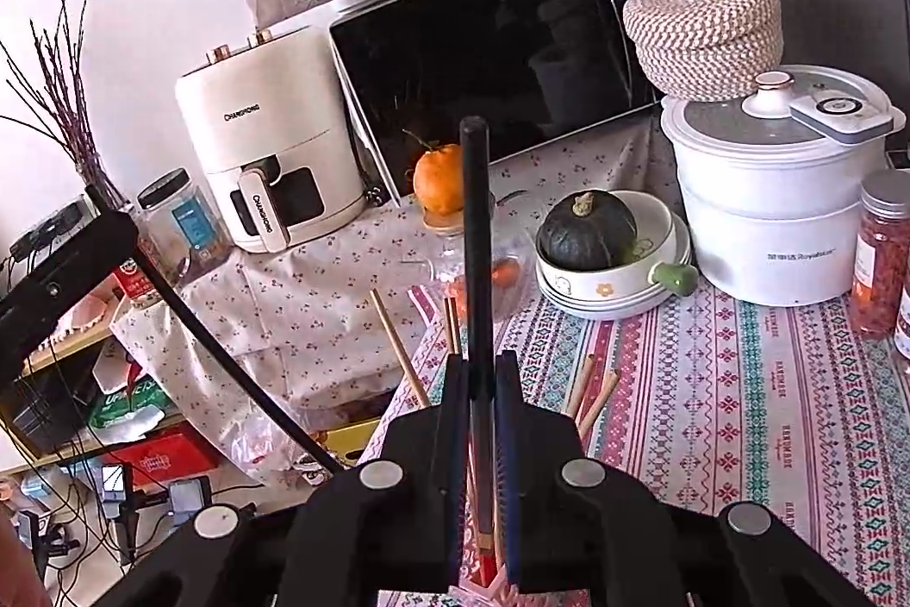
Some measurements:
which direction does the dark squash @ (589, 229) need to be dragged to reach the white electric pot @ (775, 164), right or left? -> Right
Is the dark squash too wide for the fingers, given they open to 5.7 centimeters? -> Yes
